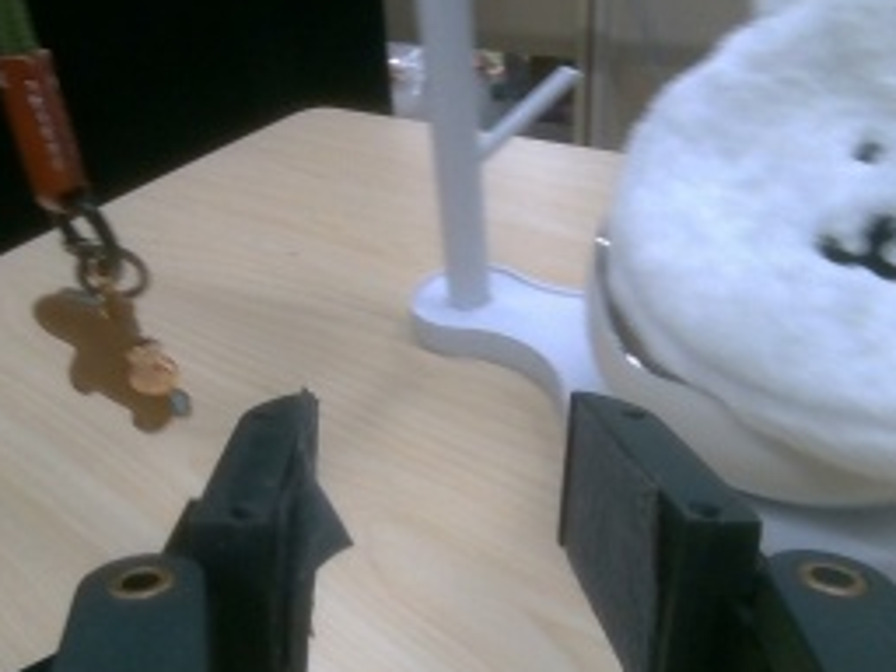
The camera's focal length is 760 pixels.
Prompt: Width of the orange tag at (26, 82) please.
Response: 0.014 meters

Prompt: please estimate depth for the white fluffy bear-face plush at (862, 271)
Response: 0.179 meters

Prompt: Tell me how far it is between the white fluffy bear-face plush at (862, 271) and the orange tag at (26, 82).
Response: 0.205 meters

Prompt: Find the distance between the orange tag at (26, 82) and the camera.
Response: 0.182 meters

